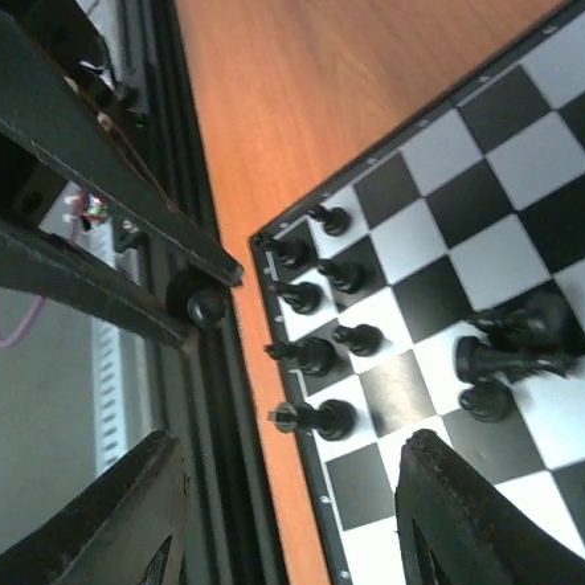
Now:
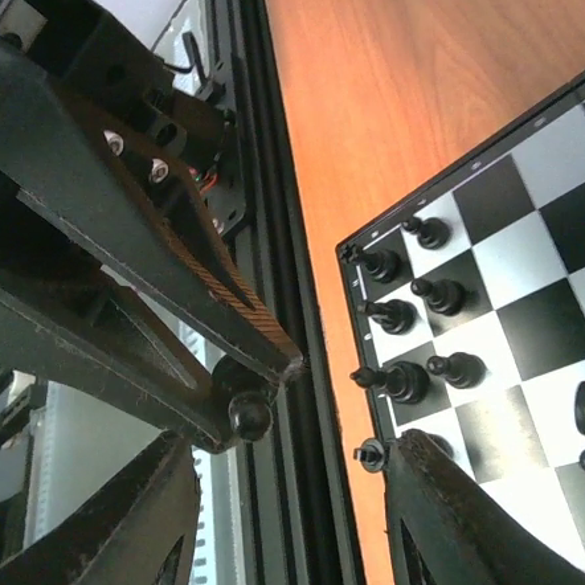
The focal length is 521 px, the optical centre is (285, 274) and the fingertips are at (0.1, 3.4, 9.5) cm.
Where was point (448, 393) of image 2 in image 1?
[351, 362]
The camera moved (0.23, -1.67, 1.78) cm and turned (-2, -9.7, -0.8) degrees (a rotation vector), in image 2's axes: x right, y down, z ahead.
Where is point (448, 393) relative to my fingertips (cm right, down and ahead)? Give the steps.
In image 1: (351, 362)
Lens distortion: small
With the camera's turn undone = (351, 362) rotated by (2, 9.7, 0.8) degrees = (442, 348)
Shift in y = 348 - 393 = -45 px
Pixels from centre = 348 - 274 = 74 px
Depth = (focal length * move down - pixels from centre * move ahead) / shift = (521 * (-1.67) - 74 * 1.78) / (-45) = (-870.07 - 131.72) / (-45) = -1001.79 / (-45) = 22.3 cm
Right of the camera = (x - centre x) * depth / focal length = (448 - 285) * 22.3 / 521 = 7.0 cm
Down from the camera = (y - centre y) * depth / focal length = (393 - 274) * 22.3 / 521 = 5.1 cm
Offset = (right, down, depth) - fingertips = (7.0, 5.1, 22.3) - (0.1, 3.4, 9.5) = (6.9, 1.7, 12.8) cm
Between the fingers? no
